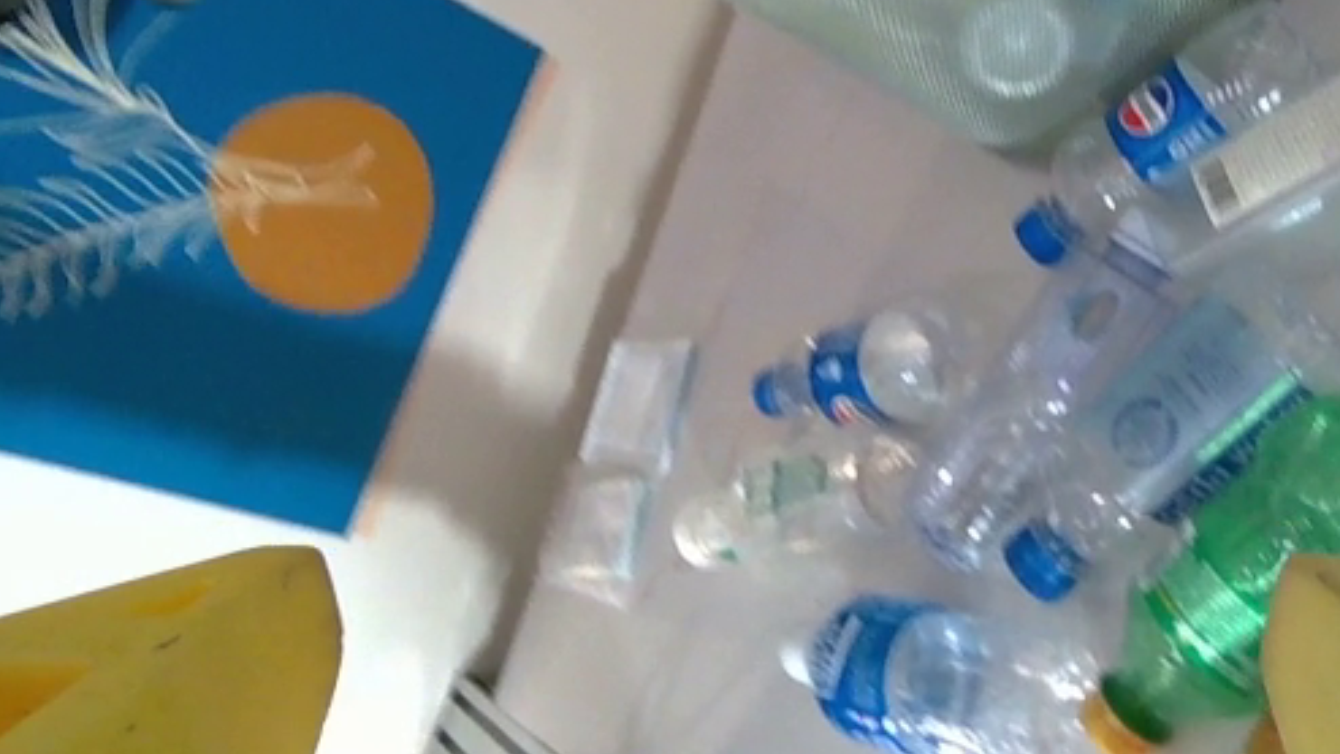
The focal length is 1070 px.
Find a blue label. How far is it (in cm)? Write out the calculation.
Pixel: (1162, 126)
Endpoints: (1122, 150), (1198, 98)
Apparent span = sqrt((1198 - 1122)^2 + (150 - 98)^2) = 92 px
Actual span ≈ 3.9 cm
Distance from the camera = focal length * actual span / apparent span = 1070 * 3.9 / 92 = 45.4 cm
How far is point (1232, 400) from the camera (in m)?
0.389
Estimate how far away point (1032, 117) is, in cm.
52.5
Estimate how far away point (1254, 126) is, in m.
0.427
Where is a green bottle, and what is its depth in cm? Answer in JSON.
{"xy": [1330, 486], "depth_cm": 34.9}
